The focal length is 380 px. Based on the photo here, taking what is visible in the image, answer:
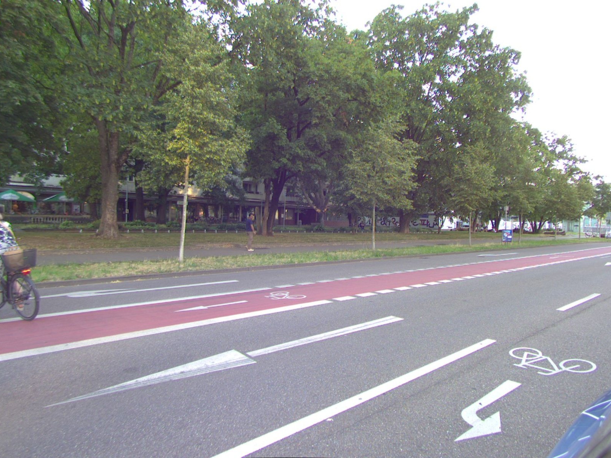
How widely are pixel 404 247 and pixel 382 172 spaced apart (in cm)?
481

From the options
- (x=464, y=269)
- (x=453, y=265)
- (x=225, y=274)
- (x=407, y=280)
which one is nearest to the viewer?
(x=407, y=280)

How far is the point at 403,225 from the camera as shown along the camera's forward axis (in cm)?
3394

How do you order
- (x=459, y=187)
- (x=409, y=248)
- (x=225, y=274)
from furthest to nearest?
1. (x=459, y=187)
2. (x=409, y=248)
3. (x=225, y=274)

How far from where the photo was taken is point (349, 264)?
14283 millimetres

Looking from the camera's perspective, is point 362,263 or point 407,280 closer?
point 407,280

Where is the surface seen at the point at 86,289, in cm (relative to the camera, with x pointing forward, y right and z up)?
(824, -486, -130)

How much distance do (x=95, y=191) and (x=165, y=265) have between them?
15105 millimetres

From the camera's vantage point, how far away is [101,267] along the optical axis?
10816 millimetres

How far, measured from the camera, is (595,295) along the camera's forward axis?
8.63 m

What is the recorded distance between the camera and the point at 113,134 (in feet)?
55.5

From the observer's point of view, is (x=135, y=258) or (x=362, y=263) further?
(x=362, y=263)

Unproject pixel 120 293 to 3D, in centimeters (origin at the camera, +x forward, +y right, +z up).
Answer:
(778, -387, -130)

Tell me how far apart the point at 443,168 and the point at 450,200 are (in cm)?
423

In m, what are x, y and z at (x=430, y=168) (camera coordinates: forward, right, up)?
(27.72, 9.03, 4.19)

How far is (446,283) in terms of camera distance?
33.1 feet

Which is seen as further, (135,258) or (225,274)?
(135,258)

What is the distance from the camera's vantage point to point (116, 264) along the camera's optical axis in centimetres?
1160

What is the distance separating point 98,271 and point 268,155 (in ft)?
42.5

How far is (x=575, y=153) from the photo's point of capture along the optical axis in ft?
170

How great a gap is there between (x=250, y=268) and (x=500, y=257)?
1272 cm

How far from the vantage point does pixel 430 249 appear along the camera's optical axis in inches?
810

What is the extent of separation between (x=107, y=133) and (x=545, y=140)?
2184 inches
